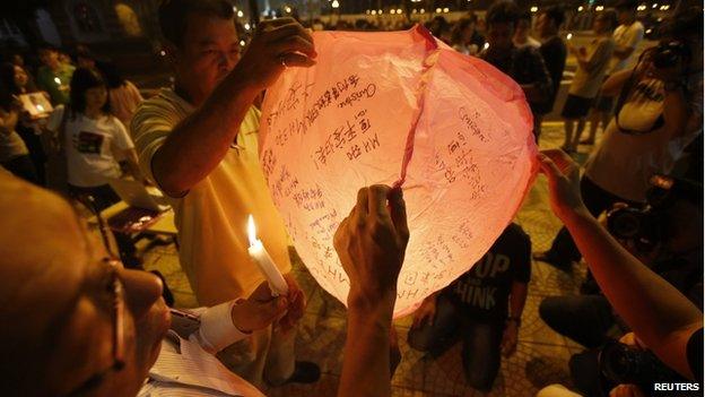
- Quick check: width of the lit candle located at (266, 262)?
- I'd say 2.1 centimeters.
- So how far away from us is the photographer located at (643, 124) in this picture?
- Somewhere near 143.8 centimeters.
- Range to the lit candle located at (266, 262)?
- The depth is 56.6 centimeters.
- Kindly provide the distance between the photographer located at (643, 124) and the lit candle located at (266, 262).
- Somewhere around 147.4 centimeters.
